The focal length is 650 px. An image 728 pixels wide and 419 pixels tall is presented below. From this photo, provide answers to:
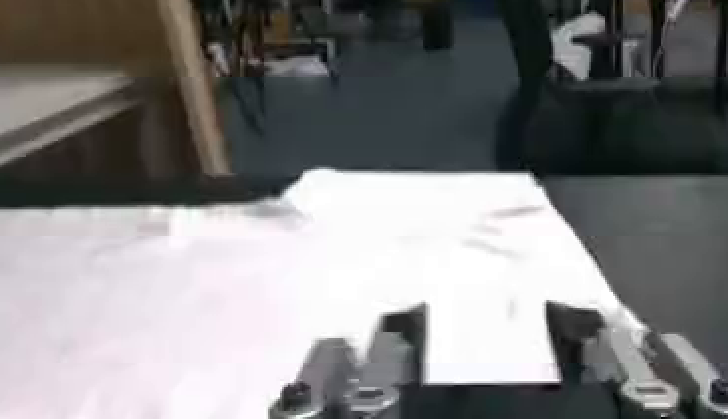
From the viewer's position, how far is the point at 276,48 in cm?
513.6

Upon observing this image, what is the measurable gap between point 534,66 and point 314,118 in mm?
2517

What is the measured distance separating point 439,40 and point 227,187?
5.099m

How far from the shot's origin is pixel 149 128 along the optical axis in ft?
4.202

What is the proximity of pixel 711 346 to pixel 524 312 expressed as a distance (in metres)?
0.094

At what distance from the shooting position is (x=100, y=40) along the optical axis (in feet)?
5.003

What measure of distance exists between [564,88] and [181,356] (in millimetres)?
1208

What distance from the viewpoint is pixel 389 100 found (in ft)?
13.355

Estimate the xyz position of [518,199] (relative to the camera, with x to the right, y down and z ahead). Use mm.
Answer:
(116, -7, 474)

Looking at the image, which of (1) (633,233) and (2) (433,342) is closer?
(2) (433,342)

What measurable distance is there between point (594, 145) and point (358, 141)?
2083mm

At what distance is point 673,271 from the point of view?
0.359m

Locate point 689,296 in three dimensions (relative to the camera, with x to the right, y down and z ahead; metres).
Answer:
(0.176, 0.048, 0.333)

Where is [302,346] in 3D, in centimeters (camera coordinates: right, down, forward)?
(-3.0, 7.0, 34.8)

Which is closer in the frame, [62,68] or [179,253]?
[179,253]

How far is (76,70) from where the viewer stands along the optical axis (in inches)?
49.76

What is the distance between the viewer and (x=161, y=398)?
0.327 metres

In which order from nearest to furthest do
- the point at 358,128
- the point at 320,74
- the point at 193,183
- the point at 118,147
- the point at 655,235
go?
the point at 655,235
the point at 193,183
the point at 118,147
the point at 358,128
the point at 320,74

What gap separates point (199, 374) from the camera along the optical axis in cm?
34.1

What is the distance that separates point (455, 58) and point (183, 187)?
4.624 meters

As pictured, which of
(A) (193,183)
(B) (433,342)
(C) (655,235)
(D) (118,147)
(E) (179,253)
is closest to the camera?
(B) (433,342)

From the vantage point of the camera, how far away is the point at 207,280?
1.405 ft

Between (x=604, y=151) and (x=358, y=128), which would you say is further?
(x=358, y=128)
